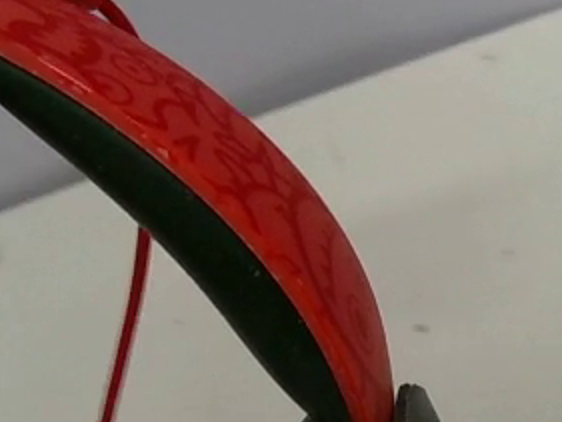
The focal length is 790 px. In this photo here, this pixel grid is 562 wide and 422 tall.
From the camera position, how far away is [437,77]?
582mm

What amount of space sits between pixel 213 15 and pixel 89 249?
246mm

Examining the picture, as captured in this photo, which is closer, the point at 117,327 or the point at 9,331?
the point at 117,327

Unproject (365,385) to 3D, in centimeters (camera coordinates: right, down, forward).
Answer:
(1.2, 2.5, 11.2)

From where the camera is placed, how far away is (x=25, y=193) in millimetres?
793

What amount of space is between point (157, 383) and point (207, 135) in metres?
0.52

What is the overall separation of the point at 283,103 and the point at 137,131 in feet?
1.85

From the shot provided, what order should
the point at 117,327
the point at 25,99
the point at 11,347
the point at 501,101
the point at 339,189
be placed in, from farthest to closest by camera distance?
the point at 11,347, the point at 117,327, the point at 339,189, the point at 501,101, the point at 25,99

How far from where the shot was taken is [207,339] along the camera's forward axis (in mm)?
592

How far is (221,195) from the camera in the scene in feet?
0.35

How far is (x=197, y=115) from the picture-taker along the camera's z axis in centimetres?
11.4

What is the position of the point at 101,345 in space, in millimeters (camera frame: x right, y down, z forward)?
(-144, 110, 655)

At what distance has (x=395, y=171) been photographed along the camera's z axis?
564 millimetres

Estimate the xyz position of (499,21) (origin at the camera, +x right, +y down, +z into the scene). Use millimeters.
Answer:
(158, -137, 570)

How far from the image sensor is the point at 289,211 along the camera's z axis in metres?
0.11

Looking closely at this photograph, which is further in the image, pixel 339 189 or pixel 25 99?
pixel 339 189

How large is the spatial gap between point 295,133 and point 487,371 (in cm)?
26.5

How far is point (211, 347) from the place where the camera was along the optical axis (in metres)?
0.59

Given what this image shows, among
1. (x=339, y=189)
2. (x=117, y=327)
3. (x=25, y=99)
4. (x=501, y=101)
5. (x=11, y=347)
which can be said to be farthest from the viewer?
(x=11, y=347)

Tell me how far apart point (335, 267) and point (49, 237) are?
67.8cm

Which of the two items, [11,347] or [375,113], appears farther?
[11,347]

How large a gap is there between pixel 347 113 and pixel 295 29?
0.07 meters

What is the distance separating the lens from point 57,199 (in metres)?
0.78
